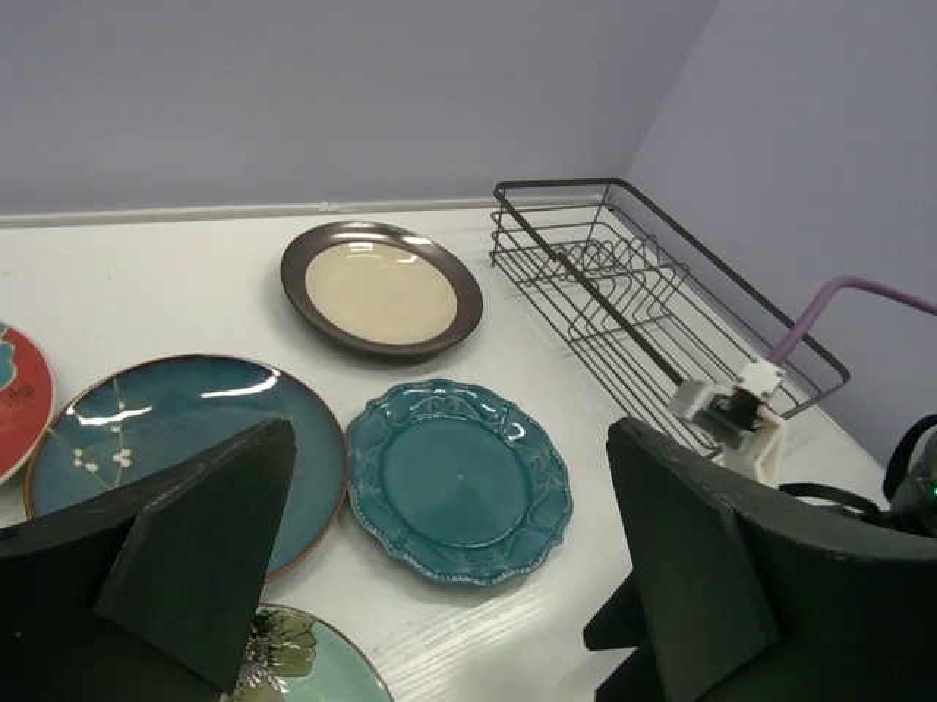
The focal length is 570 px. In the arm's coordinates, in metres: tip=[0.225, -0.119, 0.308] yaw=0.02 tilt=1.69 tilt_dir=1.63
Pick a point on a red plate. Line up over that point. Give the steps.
Red plate: pixel (27, 402)
Spot straight below the gripper: below the image
Offset right in the image ≈ -0.248 m
Offset up in the image ≈ 0.181 m
Image right, in the arm's axes = (cos(yaw), sin(yaw)) = (cos(0.02), sin(0.02)) = (1.000, 0.020)
Image up, in the arm's axes = (-sin(yaw), cos(yaw)) = (-0.020, 1.000)
Move = offset right × image right + offset up × image up = -0.248 × (1.000, 0.020) + 0.181 × (-0.020, 1.000) = (-0.252, 0.176) m
New position = tip + move = (0.225, -0.119) + (-0.252, 0.176) = (-0.027, 0.057) m
Length of the move = √((-0.252)² + 0.176²) = 0.307 m
Already lined up (within 0.02 m)? 0.307 ≥ 0.02, so no
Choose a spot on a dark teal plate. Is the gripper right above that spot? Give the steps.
Dark teal plate: pixel (460, 483)
Spot straight below the gripper: below the image
Offset right in the image ≈ 0.086 m
Offset up in the image ≈ 0.188 m
Image right, in the arm's axes = (cos(yaw), sin(yaw)) = (cos(0.02), sin(0.02)) = (1.000, 0.020)
Image up, in the arm's axes = (-sin(yaw), cos(yaw)) = (-0.020, 1.000)
Move = offset right × image right + offset up × image up = 0.086 × (1.000, 0.020) + 0.188 × (-0.020, 1.000) = (0.082, 0.190) m
New position = tip + move = (0.225, -0.119) + (0.082, 0.190) = (0.307, 0.071) m
Length of the move = √(0.082² + 0.190²) = 0.207 m
Lined up (within 0.02 m)? 0.207 ≥ 0.02, so no
